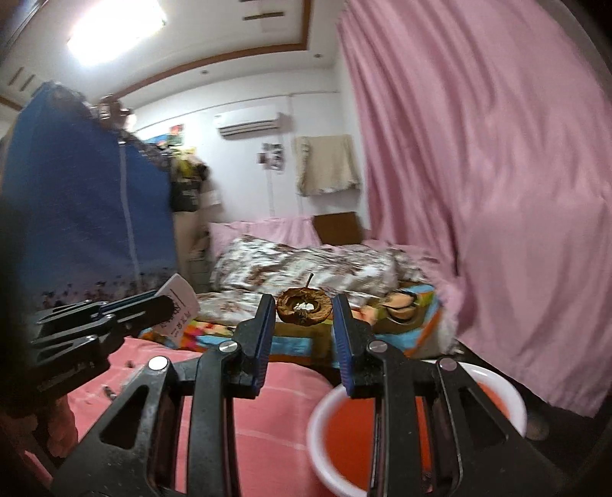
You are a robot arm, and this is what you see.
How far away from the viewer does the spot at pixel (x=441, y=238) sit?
1.017 m

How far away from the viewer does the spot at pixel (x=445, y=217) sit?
1.028 m

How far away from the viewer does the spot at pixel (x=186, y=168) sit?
2.247 m

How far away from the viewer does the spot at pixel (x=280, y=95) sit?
2.794 m

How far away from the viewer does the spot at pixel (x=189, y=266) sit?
2.249 m

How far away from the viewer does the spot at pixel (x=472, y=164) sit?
0.576 m

